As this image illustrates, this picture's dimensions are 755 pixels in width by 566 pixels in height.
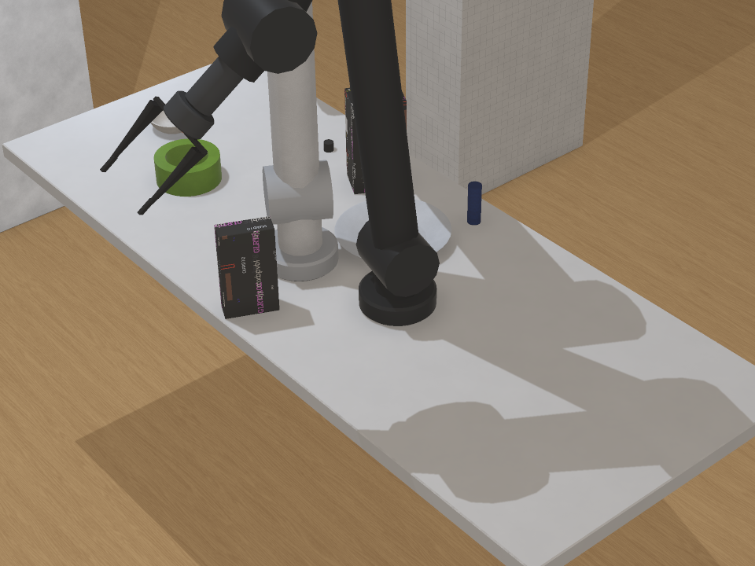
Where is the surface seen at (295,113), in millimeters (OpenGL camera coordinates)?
(-124, 256, -2354)

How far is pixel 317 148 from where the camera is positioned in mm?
2420

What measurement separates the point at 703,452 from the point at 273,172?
0.787m

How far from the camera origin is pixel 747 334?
3.632 meters

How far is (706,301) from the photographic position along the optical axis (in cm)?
373.6

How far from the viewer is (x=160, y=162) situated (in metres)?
2.714

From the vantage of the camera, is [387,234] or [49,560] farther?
[49,560]

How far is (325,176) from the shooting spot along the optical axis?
2.439 meters

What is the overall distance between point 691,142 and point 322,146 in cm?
177.7

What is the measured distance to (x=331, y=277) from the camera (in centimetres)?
251.7

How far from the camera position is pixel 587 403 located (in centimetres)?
225.9

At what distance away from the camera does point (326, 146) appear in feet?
9.244

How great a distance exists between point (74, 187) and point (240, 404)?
0.867m

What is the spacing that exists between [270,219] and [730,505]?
4.323ft

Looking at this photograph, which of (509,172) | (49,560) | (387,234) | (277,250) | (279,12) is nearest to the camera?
(279,12)

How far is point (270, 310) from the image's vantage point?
96.14 inches

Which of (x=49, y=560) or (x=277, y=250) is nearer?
(x=277, y=250)

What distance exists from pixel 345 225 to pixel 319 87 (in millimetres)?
2048

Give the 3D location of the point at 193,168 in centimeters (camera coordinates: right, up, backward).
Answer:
(-31.9, 19.8, -269.6)

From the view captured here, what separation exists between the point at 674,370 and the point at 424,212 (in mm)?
546

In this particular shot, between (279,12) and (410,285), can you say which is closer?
(279,12)

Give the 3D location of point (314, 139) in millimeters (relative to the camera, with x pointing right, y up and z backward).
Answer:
(-98, 221, -2400)

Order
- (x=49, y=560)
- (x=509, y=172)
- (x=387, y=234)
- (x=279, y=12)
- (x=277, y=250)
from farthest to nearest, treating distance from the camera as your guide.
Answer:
(x=509, y=172)
(x=49, y=560)
(x=277, y=250)
(x=387, y=234)
(x=279, y=12)
